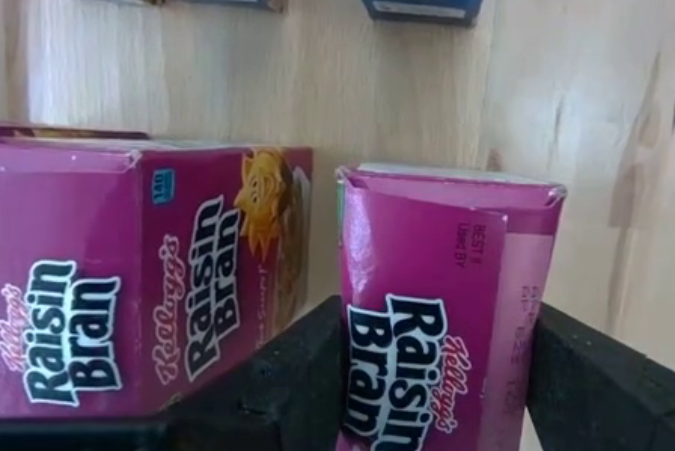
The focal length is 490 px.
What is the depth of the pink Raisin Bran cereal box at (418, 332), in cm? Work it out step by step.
True size: about 3.4 cm
Endpoints: (348, 330), (530, 336)
Size in the image = sqrt((530 - 348)^2 + (336 - 330)^2) = 182 px
Distance = focal length * true size / size in the image = 490 * 3.4 / 182 = 9.2 cm
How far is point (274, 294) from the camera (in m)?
0.177
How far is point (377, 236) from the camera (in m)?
0.087
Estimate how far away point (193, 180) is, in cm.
11.4
